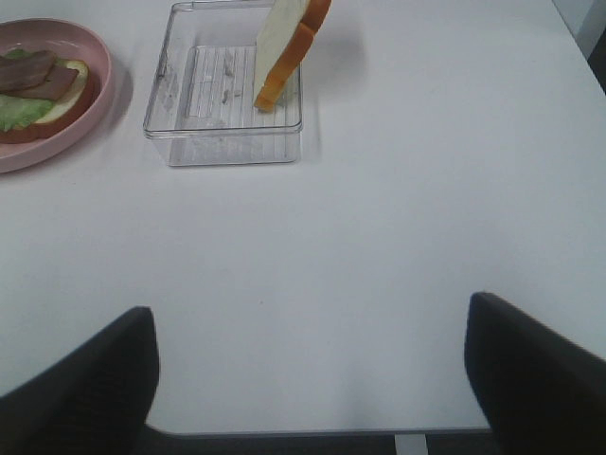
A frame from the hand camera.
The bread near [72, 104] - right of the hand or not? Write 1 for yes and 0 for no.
0
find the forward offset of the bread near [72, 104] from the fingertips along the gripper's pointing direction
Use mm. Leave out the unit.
355
